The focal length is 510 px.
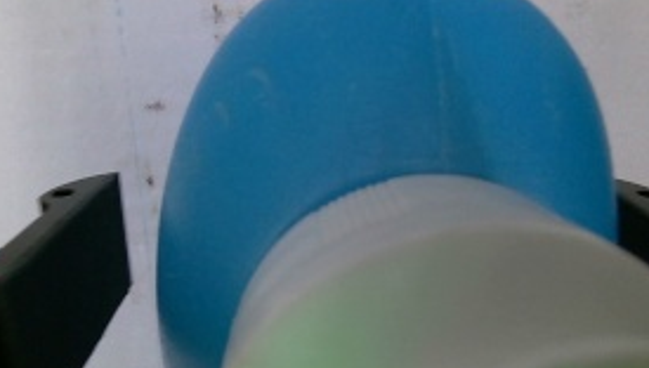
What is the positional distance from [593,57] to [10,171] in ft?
0.82

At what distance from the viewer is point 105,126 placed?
0.693ft

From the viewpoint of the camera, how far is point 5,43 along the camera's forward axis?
201 mm

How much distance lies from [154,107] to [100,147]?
0.097 ft

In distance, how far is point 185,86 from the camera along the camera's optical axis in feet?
0.69

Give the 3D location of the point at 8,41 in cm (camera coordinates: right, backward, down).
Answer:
(-12.8, -20.1, -5.8)

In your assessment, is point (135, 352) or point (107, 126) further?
point (135, 352)

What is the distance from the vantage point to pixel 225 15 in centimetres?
20.5

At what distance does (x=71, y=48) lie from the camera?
203 millimetres

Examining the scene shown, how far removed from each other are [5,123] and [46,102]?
2.0 cm

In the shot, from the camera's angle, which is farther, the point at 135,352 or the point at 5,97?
the point at 135,352

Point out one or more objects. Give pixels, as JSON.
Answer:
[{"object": "bottle", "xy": [390, 104]}]

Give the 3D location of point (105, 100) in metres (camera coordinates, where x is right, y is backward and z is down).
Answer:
(-0.092, -0.209, -0.035)

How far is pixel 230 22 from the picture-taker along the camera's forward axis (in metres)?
0.20

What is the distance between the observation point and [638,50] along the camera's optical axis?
0.22 metres

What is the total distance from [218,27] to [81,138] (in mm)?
75

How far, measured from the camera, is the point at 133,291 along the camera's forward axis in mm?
229
